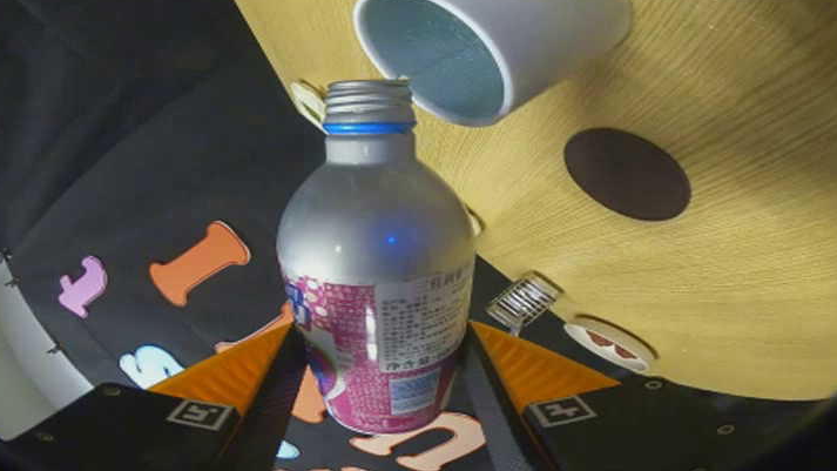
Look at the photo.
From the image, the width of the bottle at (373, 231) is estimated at six centimetres.
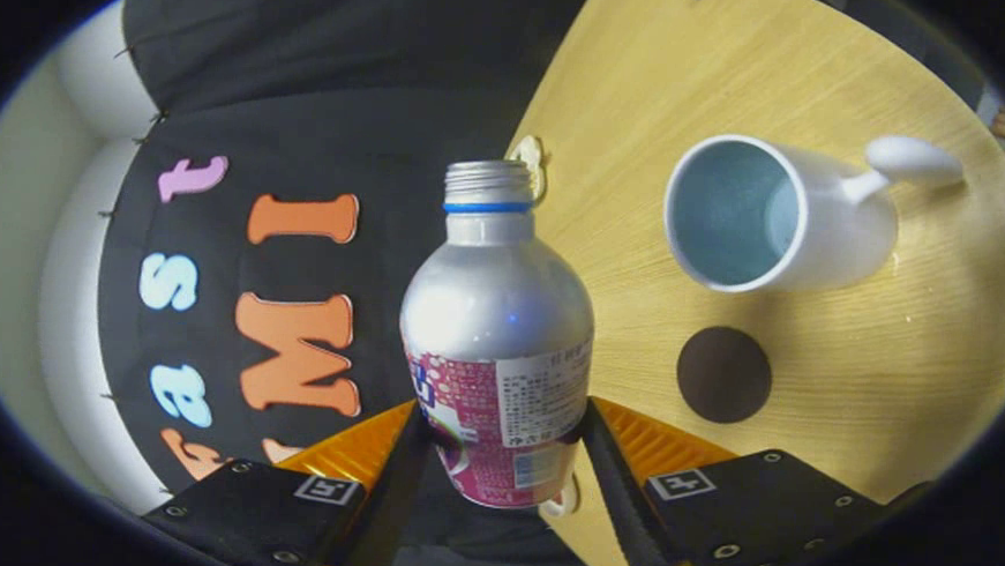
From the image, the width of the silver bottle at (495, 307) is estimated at six centimetres.
